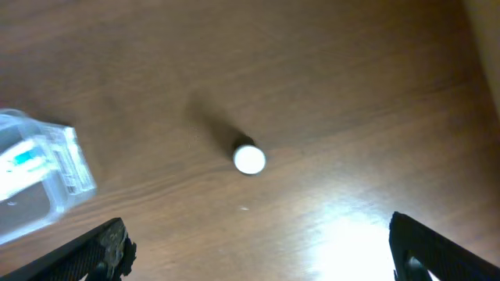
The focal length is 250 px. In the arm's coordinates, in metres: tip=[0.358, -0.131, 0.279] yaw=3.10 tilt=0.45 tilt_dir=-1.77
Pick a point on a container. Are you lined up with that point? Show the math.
Container: pixel (48, 183)
Spot straight below the gripper: (234, 166)
Gap right in the picture ≈ -0.208 m
Gap up in the picture ≈ -0.012 m
Picture right, in the arm's axes = (cos(yaw), sin(yaw)) = (cos(3.10), sin(3.10)) = (-0.999, 0.042)
Picture up, in the arm's axes = (-sin(yaw), cos(yaw)) = (-0.042, -0.999)
Move = gap right * picture right + gap up * picture up = -0.208 * (-0.999, 0.042) + (-0.012) * (-0.042, -0.999) = (0.208, 0.003) m
Target = tip + move = (0.358, -0.131) + (0.208, 0.003) = (0.566, -0.128) m
Distance to move = sqrt(0.208^2 + 0.003^2) = 0.208 m
Lined up (within 0.02 m)? 0.208 >= 0.02, so no
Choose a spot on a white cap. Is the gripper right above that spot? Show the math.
White cap: pixel (248, 157)
Spot straight below the gripper: (234, 166)
Gap right in the picture ≈ 0.013 m
Gap up in the picture ≈ 0.020 m
Picture right, in the arm's axes = (cos(yaw), sin(yaw)) = (cos(3.10), sin(3.10)) = (-0.999, 0.042)
Picture up, in the arm's axes = (-sin(yaw), cos(yaw)) = (-0.042, -0.999)
Move = gap right * picture right + gap up * picture up = 0.013 * (-0.999, 0.042) + 0.020 * (-0.042, -0.999) = (-0.014, -0.019) m
Target = tip + move = (0.358, -0.131) + (-0.014, -0.019) = (0.344, -0.150) m
Distance to move = sqrt((-0.014)^2 + (-0.019)^2) = 0.024 m
Lined up (within 0.02 m)? 0.024 >= 0.02, so no
